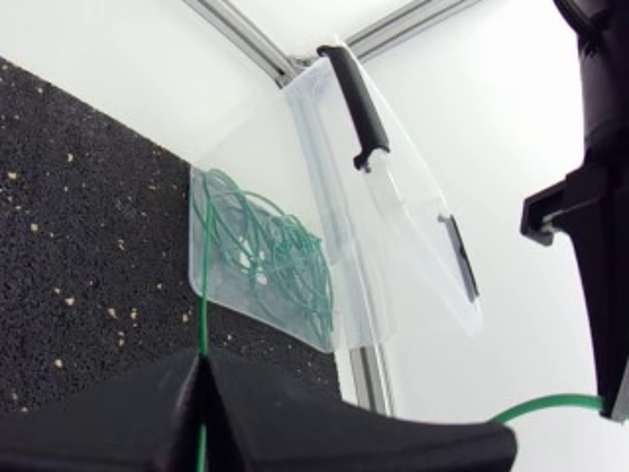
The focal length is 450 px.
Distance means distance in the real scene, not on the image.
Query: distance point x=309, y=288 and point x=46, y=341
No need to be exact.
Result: Roughly 20 cm.
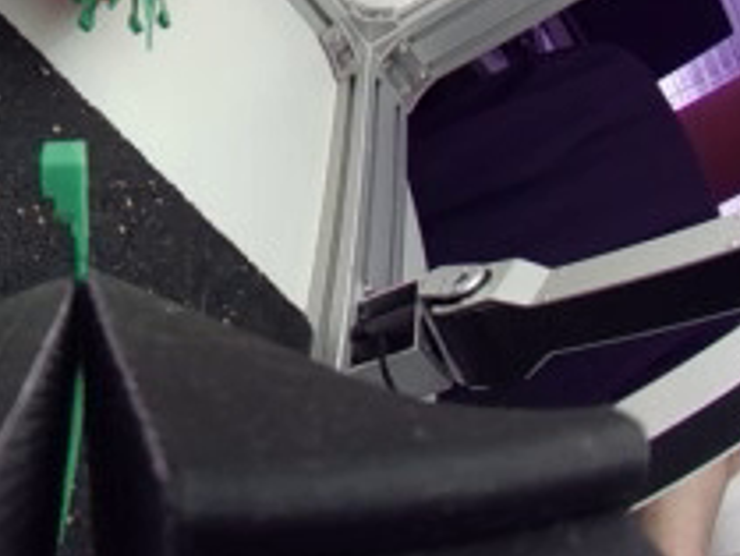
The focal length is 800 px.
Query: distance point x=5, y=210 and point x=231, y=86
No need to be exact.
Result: Roughly 30 cm.
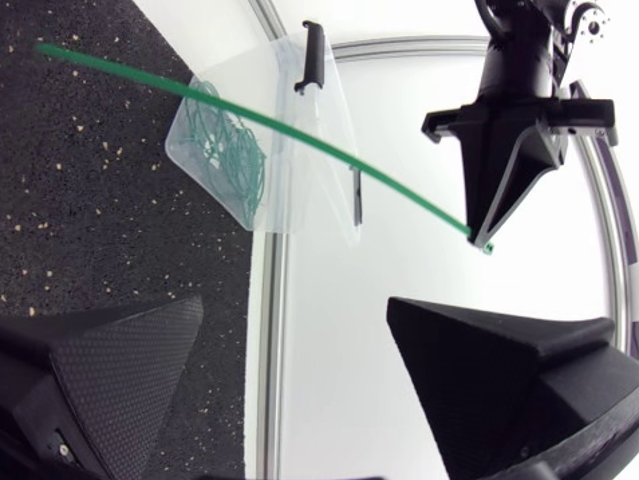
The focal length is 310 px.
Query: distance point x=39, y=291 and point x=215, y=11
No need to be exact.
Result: Roughly 50 cm.
